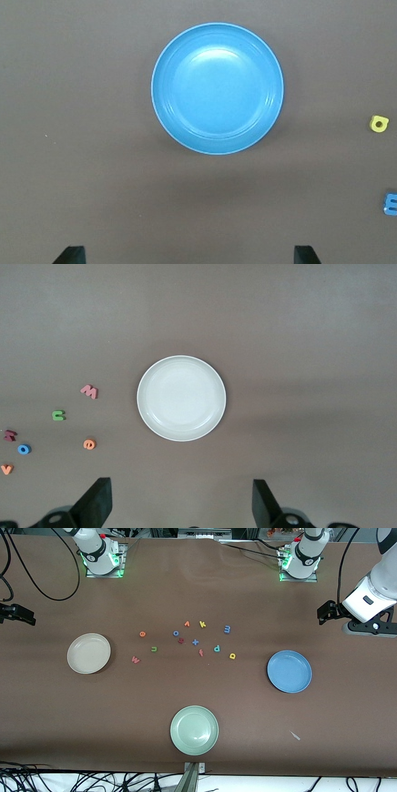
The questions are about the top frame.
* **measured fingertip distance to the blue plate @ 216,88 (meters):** 0.398
